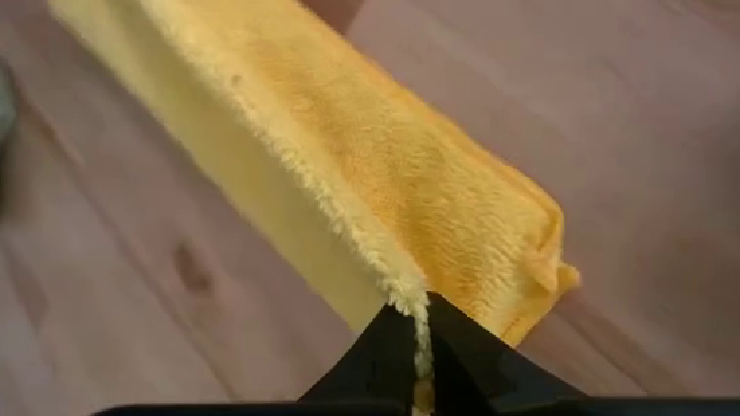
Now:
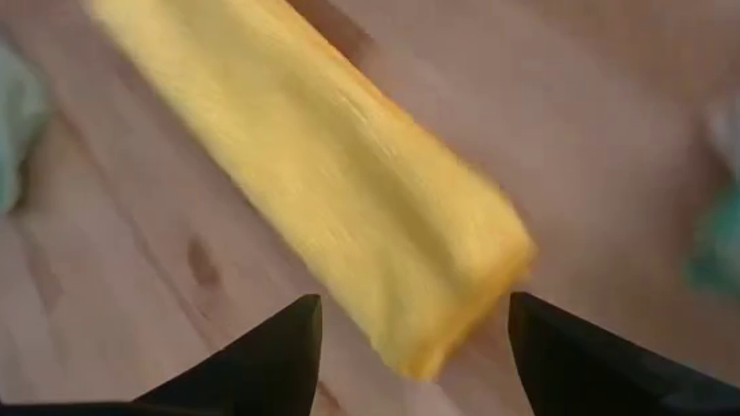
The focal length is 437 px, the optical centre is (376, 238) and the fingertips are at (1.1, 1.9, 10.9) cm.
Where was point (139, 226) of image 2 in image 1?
[122, 232]
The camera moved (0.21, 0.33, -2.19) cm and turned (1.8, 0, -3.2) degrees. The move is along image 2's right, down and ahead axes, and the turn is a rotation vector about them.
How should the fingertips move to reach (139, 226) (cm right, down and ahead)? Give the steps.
In image 1: (122, 232)
Lens distortion: small
Corrected for the turn = (122, 232) rotated by (-1.8, 0, 3.2) degrees = (122, 232)
Shift in x = 122 − 139 = -17 px
Pixels from centre = 122 − 376 = -254 px
Depth = (focal length × move right − pixels from centre × move ahead) / shift = (437 × 0.21 − (-254) × (-2.19)) / (-17) = (91.77 − 556.26) / (-17) = -464.49 / (-17) = 27.3 cm
Right of the camera ≈ -15.0 cm
Down from the camera ≈ -0.8 cm
From the fingertips = (right, down, depth) − fingertips = (-15.0, -0.8, 27.3) − (1.1, 1.9, 10.9) = (-16.1, -2.7, 16.4) cm
Between the fingers? no
